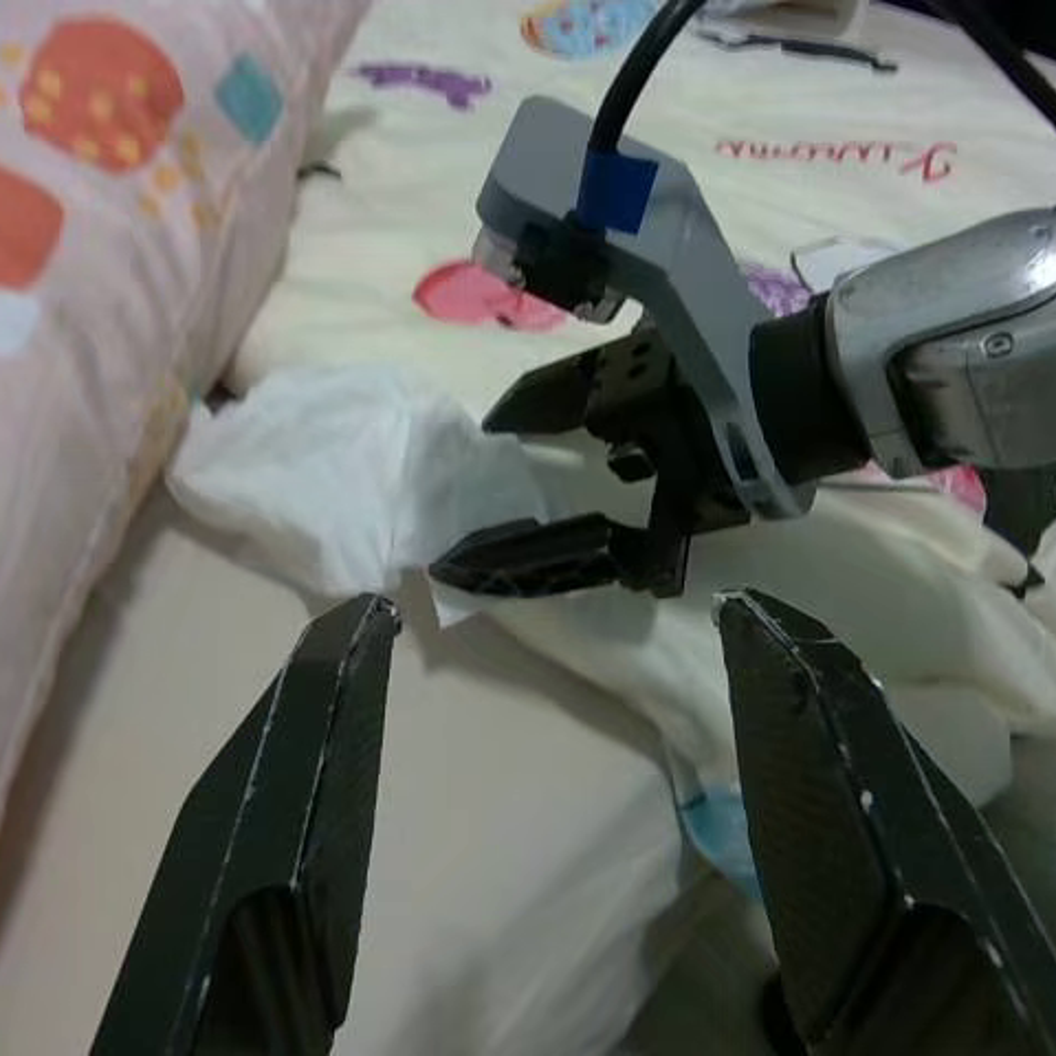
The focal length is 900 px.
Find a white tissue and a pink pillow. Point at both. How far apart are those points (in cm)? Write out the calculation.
White tissue: at (353, 471), depth ≈ 32.7 cm
Pink pillow: at (34, 203), depth ≈ 29.1 cm
Offset across the image ≈ 13.1 cm
Depth offset = 32.7 − 29.1 = 3.6 cm
Straight-line distance = √(offset across the image² + depth offset²) = √(13.1² + 3.6²) = 13.6 cm
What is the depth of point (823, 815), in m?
0.078
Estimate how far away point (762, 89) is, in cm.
64.0
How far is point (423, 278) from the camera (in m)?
0.441
